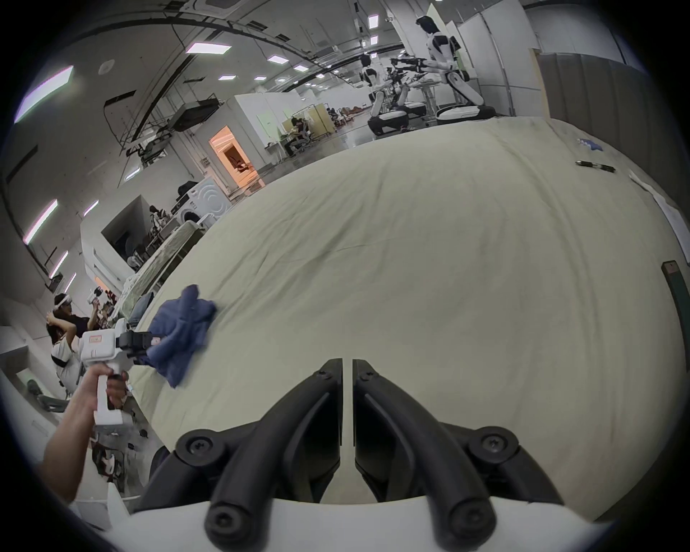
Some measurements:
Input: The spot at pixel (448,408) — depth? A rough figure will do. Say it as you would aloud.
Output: eleven centimetres
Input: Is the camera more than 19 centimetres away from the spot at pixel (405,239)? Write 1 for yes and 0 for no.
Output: 1
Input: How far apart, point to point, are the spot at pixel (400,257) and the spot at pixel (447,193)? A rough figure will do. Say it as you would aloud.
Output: sixteen centimetres
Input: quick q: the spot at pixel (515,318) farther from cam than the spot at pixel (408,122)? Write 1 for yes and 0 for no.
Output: 0
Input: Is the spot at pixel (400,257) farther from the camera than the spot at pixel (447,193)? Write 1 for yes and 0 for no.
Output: 0
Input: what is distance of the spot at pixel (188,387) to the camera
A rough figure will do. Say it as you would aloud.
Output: twenty-two centimetres
